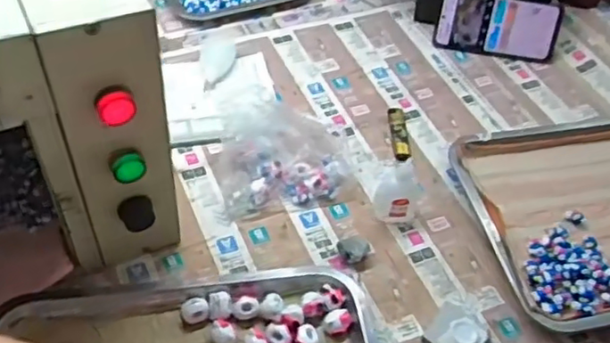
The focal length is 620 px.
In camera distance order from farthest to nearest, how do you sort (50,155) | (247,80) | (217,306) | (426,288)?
(247,80) > (426,288) > (217,306) > (50,155)

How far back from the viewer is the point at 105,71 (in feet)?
1.45

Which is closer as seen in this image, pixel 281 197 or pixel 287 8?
pixel 281 197

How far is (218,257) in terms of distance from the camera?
0.63 m

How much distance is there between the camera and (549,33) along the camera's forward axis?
81.1 centimetres

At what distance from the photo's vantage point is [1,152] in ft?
2.06

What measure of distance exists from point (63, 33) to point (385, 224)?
1.279 feet

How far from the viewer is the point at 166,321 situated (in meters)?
0.57

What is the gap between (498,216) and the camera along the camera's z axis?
2.146 ft

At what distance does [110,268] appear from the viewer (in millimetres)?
604

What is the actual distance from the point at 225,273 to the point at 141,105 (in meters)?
0.21

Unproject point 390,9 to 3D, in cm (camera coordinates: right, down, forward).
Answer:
(11.8, -22.8, 90.0)

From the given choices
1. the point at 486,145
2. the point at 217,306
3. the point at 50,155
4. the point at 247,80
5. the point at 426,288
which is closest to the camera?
the point at 50,155

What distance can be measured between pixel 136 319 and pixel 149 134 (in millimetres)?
180

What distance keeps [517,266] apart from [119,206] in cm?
39.5

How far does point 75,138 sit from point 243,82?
368mm

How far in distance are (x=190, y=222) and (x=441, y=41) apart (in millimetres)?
428

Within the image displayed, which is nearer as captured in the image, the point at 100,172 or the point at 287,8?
the point at 100,172

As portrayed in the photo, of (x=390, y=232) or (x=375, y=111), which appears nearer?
(x=390, y=232)

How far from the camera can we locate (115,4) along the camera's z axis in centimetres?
42.0

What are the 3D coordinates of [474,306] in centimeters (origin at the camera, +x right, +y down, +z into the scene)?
(16.7, 13.5, 60.9)

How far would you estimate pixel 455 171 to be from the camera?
2.310 feet

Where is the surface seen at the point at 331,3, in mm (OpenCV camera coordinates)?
(35, -238, 902)
